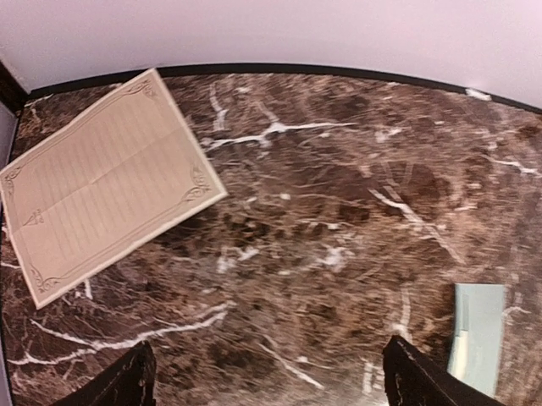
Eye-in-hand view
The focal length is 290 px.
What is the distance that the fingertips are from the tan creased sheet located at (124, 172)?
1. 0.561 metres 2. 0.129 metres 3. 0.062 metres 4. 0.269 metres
4.
